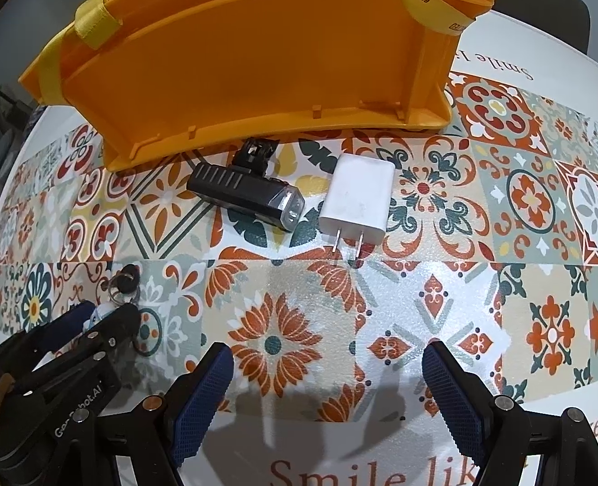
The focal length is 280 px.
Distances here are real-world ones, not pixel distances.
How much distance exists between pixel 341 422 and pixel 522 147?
0.827 ft

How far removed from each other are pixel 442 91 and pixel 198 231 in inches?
8.14

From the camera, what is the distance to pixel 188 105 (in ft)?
0.565

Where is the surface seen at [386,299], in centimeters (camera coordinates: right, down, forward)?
(4.9, 3.1, 15.0)

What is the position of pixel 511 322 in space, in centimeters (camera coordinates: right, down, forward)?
(13.0, 4.6, 13.1)

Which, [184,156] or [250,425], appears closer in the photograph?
[250,425]

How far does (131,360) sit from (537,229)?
305mm

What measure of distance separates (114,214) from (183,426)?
20.4cm

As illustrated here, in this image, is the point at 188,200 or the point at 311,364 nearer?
the point at 311,364

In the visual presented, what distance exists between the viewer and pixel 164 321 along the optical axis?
0.541 ft

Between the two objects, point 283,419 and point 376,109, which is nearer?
point 283,419

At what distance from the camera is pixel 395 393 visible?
131mm

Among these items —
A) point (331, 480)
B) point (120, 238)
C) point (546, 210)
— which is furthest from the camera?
point (120, 238)

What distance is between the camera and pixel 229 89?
163mm

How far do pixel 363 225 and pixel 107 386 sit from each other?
149mm

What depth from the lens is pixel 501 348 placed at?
0.127m

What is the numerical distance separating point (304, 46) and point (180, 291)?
0.167 m

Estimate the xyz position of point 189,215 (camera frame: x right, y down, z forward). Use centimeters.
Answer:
(-7.8, -2.1, 18.9)

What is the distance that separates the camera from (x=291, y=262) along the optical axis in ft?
0.543

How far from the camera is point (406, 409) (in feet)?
0.414

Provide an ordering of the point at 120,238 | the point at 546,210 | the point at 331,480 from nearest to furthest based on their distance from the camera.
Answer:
the point at 331,480, the point at 546,210, the point at 120,238

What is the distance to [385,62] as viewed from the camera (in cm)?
13.8

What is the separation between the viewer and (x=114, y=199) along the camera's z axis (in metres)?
0.211
